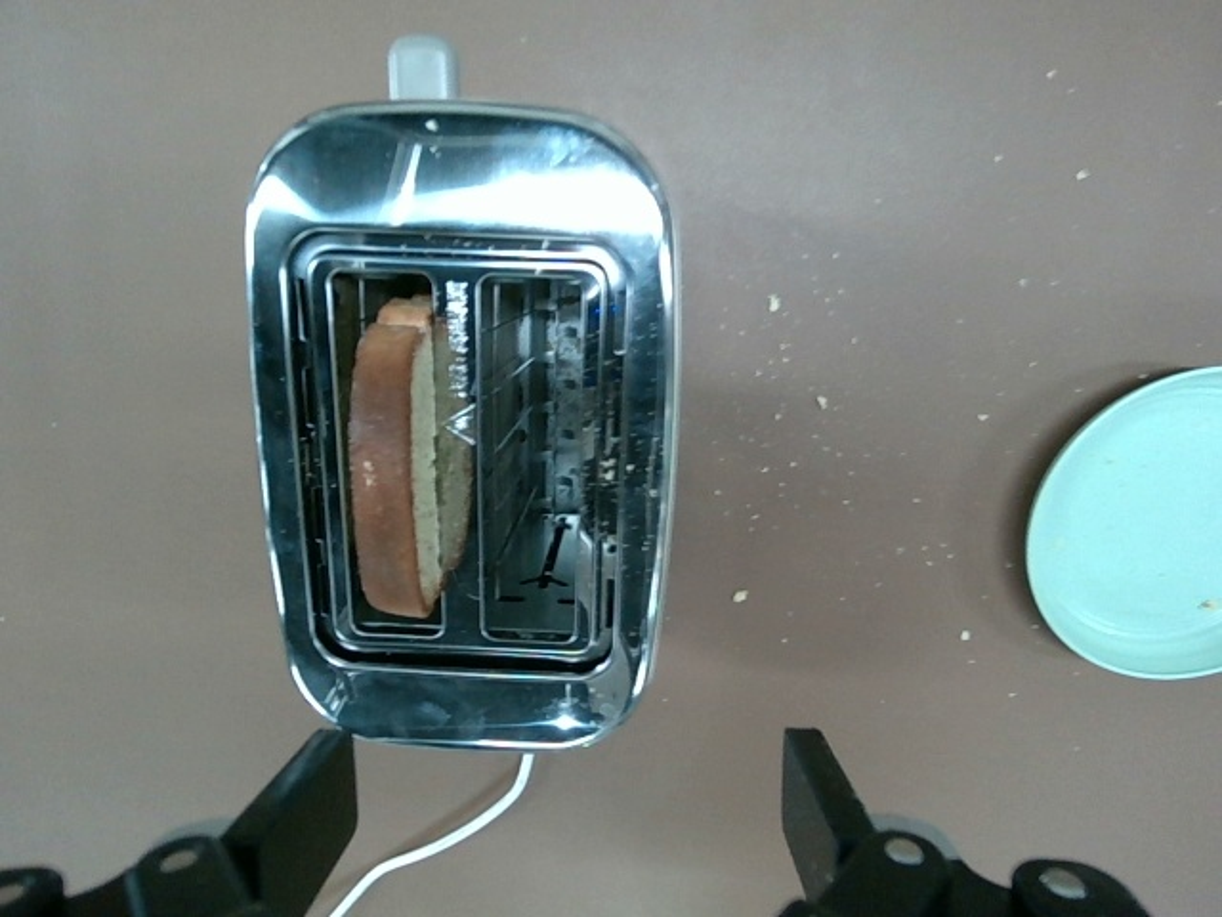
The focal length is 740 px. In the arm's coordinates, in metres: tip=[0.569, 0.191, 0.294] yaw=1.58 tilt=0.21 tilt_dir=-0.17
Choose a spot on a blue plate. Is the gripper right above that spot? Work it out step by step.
Blue plate: at (1127, 516)
Going straight down, the gripper lands at: (600, 540)
Error right in the picture ≈ 0.315 m
Error up in the picture ≈ -0.059 m, after correcting for the viewing angle (in raw pixels, the point is above the landing spot)
Picture right, in the arm's axes = (cos(yaw), sin(yaw)) = (cos(1.58), sin(1.58)) = (-0.009, 1.000)
Picture up, in the arm's axes = (-sin(yaw), cos(yaw)) = (-1.000, -0.009)
Move = error right · picture right + error up · picture up = 0.315 · (-0.009, 1.000) + (-0.059) · (-1.000, -0.009) = (0.056, 0.316) m
Goal = tip + move = (0.569, 0.191) + (0.056, 0.316) = (0.625, 0.507) m
Distance to move = √(0.056² + 0.316²) = 0.321 m
Lined up (within 0.02 m)? 0.321 ≥ 0.02, so no
